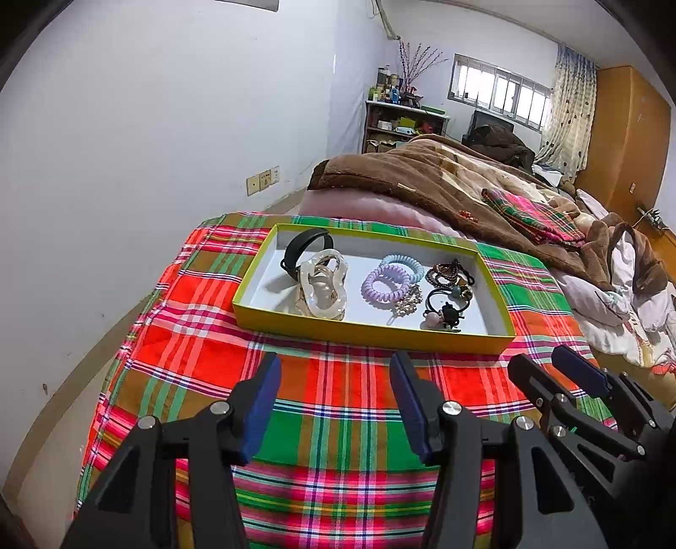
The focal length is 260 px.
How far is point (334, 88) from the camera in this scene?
4.468ft

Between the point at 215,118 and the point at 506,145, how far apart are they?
2.225 metres

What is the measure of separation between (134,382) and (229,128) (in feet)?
3.422

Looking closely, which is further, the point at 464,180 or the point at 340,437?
the point at 464,180

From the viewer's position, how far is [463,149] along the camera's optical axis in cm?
141.3

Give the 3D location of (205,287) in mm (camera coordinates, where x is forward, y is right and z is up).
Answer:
(268, -146, 3)

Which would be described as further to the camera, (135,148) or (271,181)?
(271,181)

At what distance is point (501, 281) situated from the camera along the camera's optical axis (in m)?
0.324

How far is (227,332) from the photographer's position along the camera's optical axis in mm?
227

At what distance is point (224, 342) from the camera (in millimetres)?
220

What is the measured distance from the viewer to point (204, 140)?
2.551 feet

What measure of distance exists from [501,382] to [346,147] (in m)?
2.085

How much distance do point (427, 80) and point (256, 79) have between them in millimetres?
1928

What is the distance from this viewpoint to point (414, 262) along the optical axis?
1.064 feet

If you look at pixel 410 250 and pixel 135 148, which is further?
pixel 135 148

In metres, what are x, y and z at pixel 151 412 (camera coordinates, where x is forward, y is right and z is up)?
(0.159, -0.153, -0.102)

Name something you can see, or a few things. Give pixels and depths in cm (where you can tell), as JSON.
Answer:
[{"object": "shallow yellow-green box", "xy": [368, 332], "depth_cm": 21.7}, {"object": "beaded bracelet", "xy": [450, 273]}, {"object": "folded plaid cloth", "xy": [532, 220], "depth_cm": 54.8}, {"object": "brown blanket", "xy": [423, 178], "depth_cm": 57.9}, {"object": "blue coil tie", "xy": [409, 263]}, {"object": "black band", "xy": [303, 243]}]

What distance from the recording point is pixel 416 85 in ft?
6.086
